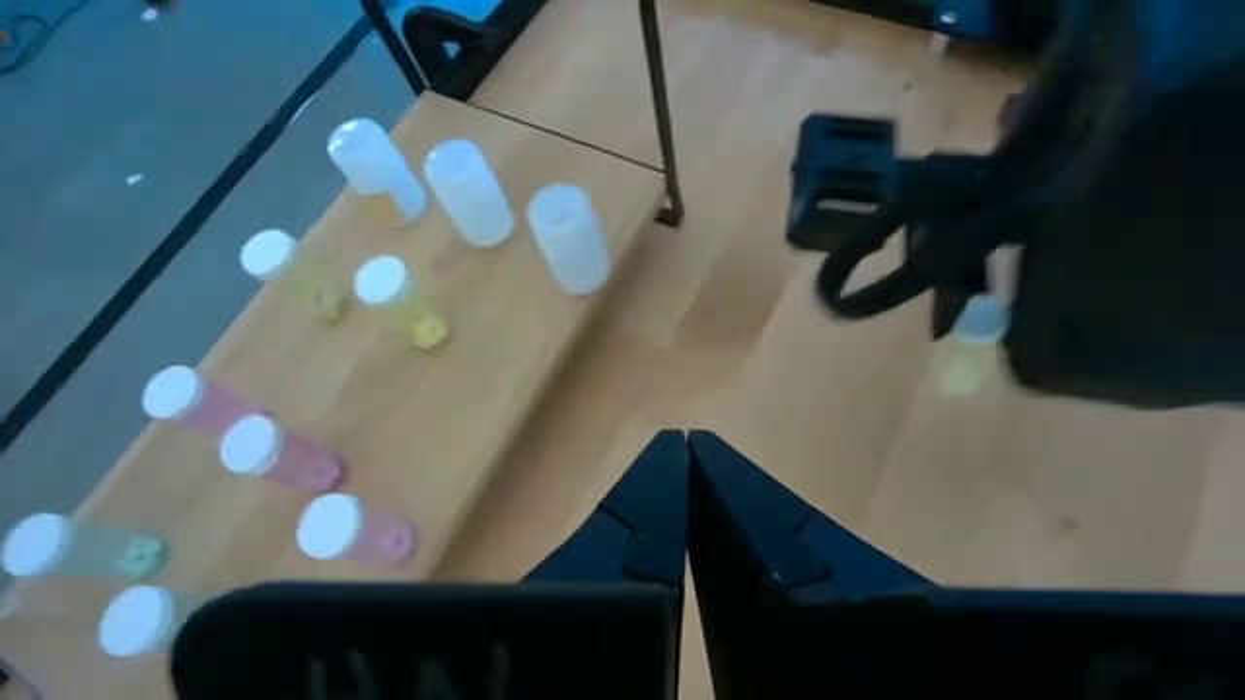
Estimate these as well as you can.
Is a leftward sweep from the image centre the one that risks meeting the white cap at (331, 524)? yes
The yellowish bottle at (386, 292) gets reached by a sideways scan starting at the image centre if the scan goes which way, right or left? left
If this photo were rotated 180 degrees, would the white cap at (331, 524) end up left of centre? no
